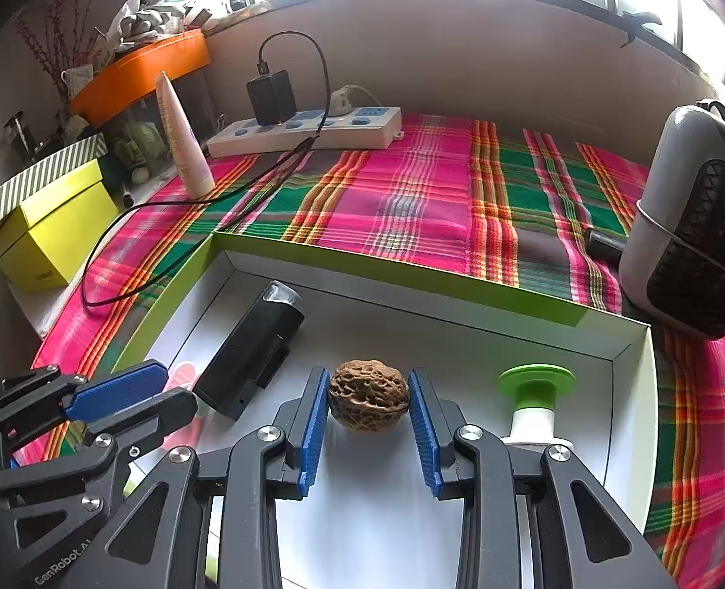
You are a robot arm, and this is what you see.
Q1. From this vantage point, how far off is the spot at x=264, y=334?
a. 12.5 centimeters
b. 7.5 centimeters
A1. a

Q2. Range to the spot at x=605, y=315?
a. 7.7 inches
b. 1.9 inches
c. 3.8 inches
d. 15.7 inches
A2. c

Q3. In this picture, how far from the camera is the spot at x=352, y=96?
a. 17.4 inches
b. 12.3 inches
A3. b

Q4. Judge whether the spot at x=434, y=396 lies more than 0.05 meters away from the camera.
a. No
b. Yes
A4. b

